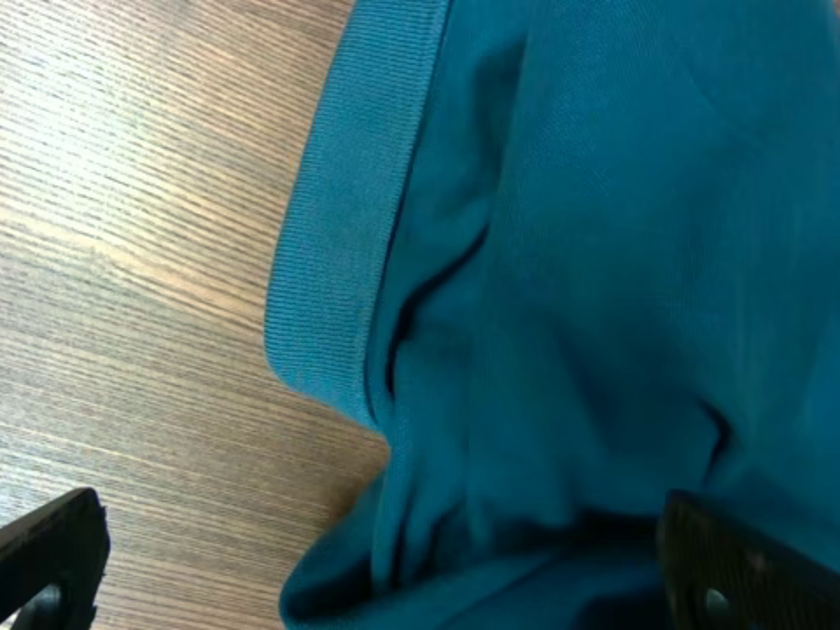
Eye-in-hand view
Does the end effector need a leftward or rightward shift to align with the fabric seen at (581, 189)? Should be right.
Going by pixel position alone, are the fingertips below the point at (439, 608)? No.
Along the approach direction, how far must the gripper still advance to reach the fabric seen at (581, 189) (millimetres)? That'd be 100 mm.
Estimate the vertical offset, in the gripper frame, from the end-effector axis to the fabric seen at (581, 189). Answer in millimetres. Move the gripper 31 mm up.
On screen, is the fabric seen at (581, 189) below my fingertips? No.
